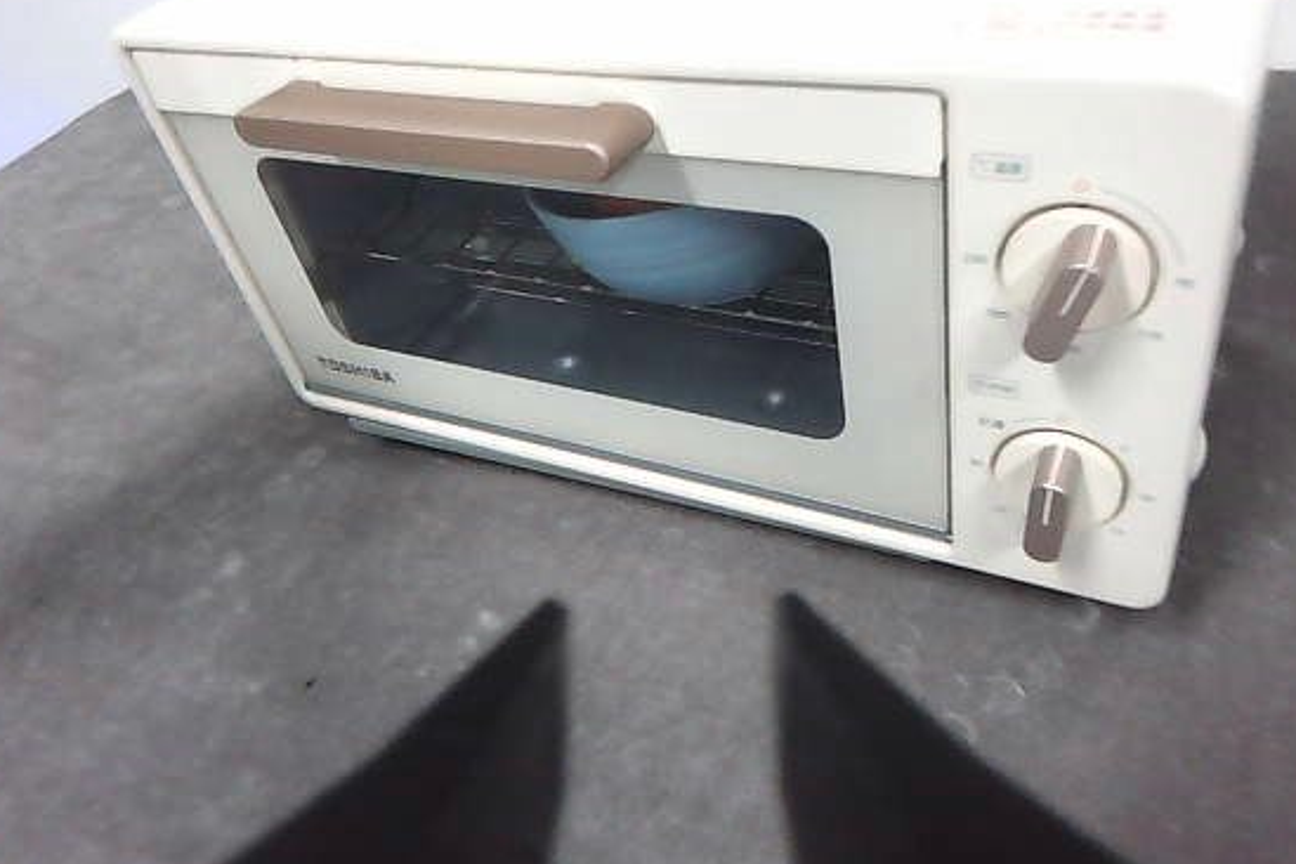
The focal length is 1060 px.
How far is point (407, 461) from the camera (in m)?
0.483
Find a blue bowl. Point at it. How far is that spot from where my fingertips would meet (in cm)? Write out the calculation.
Where the fingertips would meet: pixel (674, 632), depth ≈ 12.3 cm
Blue bowl: pixel (676, 256), depth ≈ 33.9 cm
Ahead = object depth - fingertip depth = 33.9 - 12.3 = 21.6 cm
Right of the fingertips ≈ 0.2 cm
Down from the fingertips ≈ -6.8 cm
Total distance = √(ahead² + right² + down²) = √(21.6² + 0.2² + (-6.8)²) = 22.6 cm
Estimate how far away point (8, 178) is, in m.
0.803
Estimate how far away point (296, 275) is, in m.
0.426
